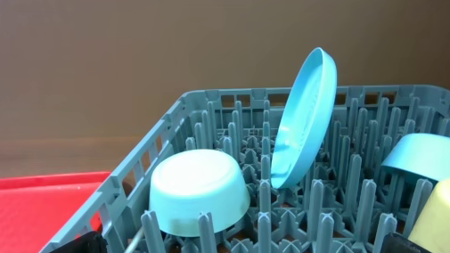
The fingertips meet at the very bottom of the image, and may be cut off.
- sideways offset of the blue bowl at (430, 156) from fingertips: 19 cm to the right
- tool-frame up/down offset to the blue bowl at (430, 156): 6 cm down
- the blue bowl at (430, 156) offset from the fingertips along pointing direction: 19 cm
